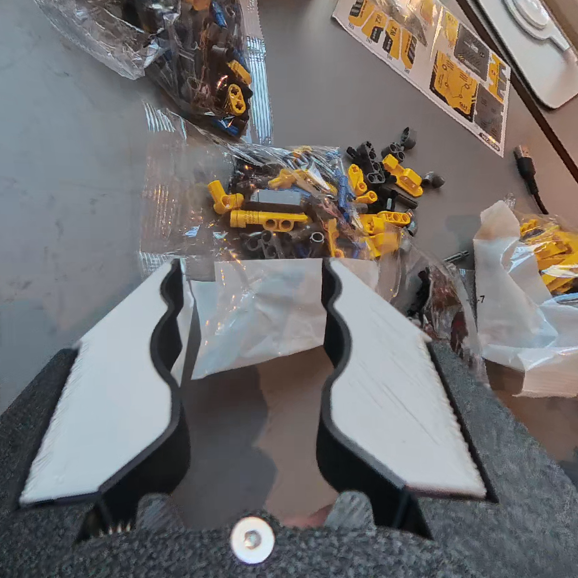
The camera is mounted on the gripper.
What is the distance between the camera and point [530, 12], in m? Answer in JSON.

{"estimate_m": 0.443}

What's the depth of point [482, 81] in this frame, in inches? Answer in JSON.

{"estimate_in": 14.8}

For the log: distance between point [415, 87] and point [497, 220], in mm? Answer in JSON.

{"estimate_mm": 133}

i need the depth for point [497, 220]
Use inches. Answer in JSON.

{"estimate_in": 10.6}

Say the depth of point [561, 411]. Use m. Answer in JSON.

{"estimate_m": 0.295}

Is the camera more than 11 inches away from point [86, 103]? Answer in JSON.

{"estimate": false}

